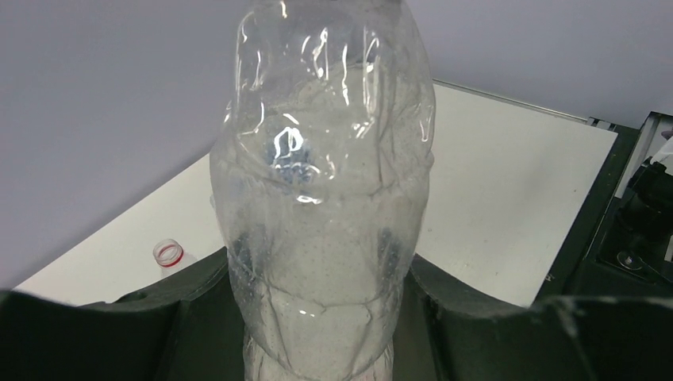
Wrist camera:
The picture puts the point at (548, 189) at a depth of 59.6 centimeters.
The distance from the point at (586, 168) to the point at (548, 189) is 9.4 centimeters.
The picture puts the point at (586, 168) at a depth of 61.6 centimeters.
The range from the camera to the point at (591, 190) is 58.2 centimeters.
